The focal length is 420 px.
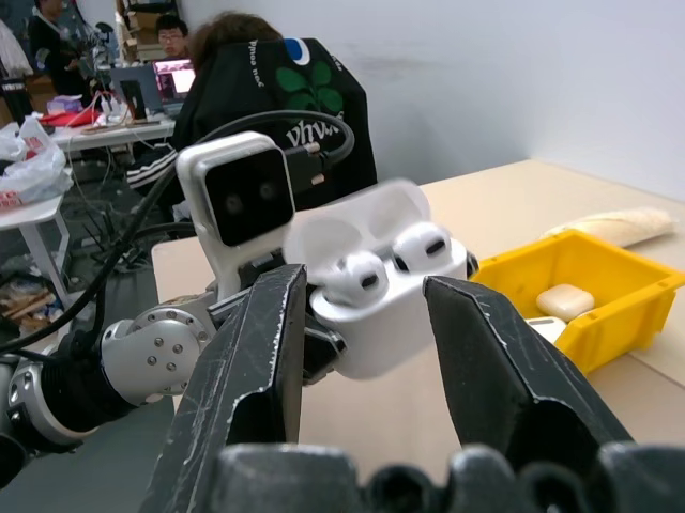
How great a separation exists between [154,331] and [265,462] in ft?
0.747

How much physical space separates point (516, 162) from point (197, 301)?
2.621ft

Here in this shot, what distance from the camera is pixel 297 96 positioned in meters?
0.893

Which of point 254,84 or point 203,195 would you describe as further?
point 254,84

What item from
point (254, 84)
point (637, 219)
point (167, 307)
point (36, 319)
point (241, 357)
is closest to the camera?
point (241, 357)

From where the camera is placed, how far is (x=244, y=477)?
44 millimetres

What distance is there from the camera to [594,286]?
425 millimetres

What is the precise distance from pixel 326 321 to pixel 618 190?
723 millimetres

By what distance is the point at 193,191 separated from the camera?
0.618 ft

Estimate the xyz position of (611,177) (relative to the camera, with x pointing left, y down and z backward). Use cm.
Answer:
(-47.1, -13.3, -71.6)

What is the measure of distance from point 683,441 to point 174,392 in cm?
34.7

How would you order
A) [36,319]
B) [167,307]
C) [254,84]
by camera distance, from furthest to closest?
[36,319] > [254,84] > [167,307]

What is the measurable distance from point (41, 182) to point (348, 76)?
977mm

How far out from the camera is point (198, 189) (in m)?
0.186

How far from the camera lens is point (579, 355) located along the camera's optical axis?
0.326m

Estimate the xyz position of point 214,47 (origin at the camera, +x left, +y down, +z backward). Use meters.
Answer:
(0.269, -0.458, -0.919)

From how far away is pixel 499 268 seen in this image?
1.320 ft

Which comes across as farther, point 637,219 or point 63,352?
point 637,219

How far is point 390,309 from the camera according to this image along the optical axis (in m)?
0.160

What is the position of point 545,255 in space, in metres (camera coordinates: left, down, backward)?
(-0.213, 0.000, -0.428)

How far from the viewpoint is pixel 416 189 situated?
185mm

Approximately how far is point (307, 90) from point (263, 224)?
781 mm
